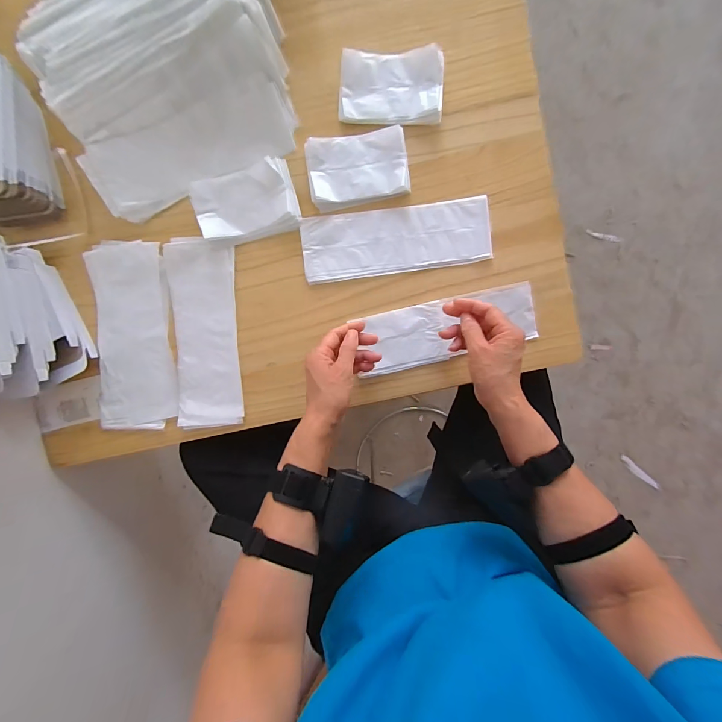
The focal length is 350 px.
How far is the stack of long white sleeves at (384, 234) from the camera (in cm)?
47.0
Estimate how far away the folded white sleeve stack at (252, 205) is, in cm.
46.1
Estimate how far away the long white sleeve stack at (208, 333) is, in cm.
48.5
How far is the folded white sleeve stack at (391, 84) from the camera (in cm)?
44.6
